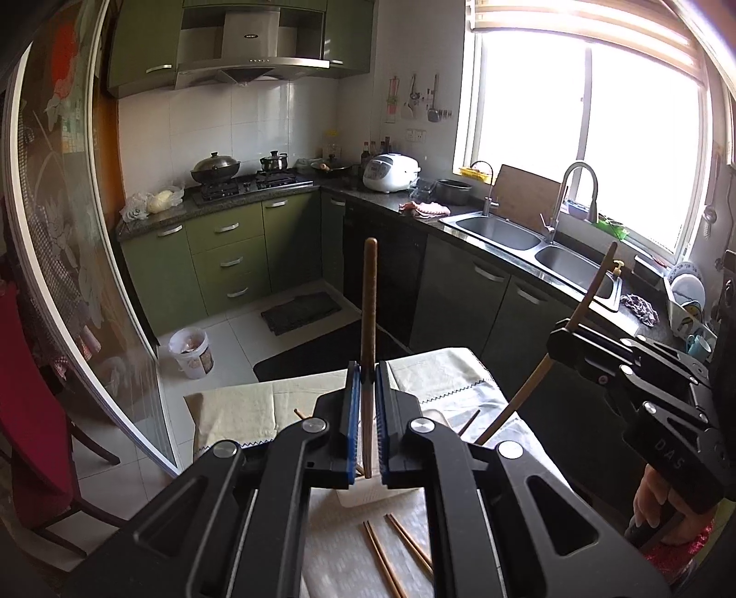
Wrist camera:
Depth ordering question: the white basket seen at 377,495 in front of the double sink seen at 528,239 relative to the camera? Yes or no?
Yes.
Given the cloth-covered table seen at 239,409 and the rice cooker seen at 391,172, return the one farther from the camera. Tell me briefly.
I'd go with the rice cooker.
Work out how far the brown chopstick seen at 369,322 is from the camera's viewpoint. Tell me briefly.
4.8 in from the camera.
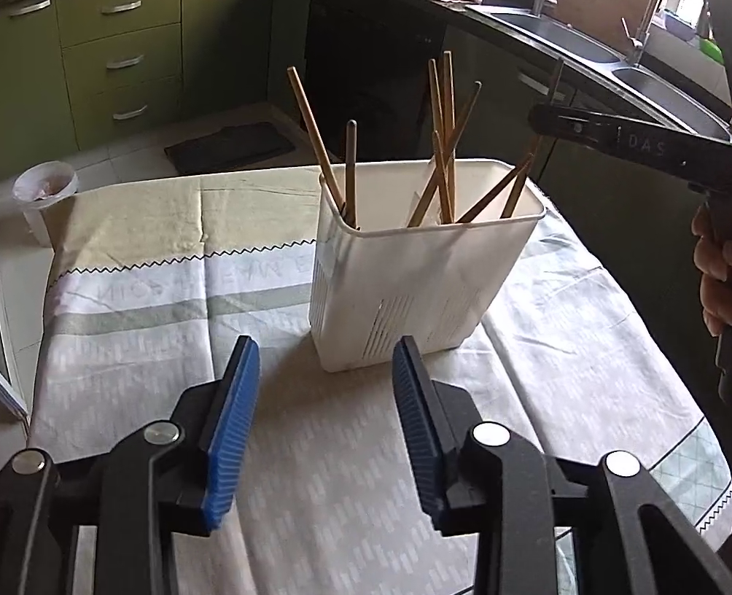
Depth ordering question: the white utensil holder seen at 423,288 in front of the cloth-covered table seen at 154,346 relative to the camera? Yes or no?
Yes.
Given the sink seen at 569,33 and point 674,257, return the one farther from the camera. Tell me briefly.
I'd go with the sink seen at 569,33.
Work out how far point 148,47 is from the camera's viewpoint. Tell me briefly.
51.7 in from the camera.
